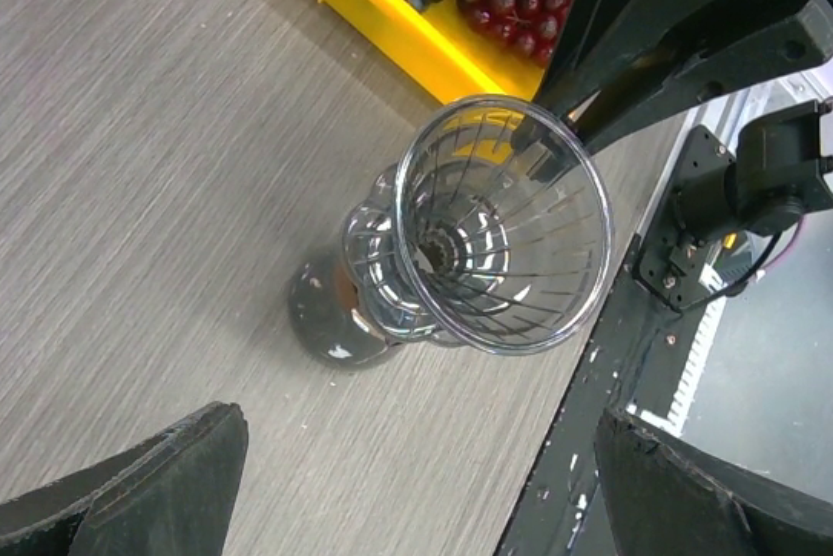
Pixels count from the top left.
From the tips of the fingers, how far is it to the fruit tray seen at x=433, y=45?
35.0 cm.

